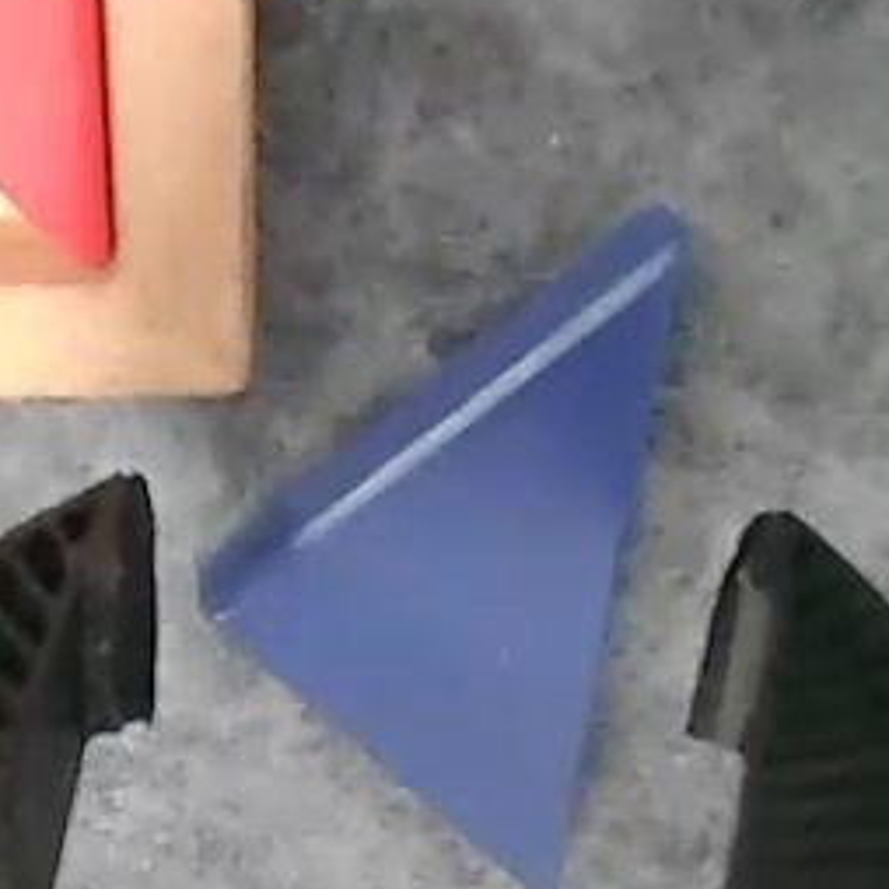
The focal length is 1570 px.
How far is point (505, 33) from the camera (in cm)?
11.8
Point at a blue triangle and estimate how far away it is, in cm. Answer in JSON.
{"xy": [421, 582], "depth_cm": 12.7}
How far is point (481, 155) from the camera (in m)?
0.12
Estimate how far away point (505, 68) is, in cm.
12.0
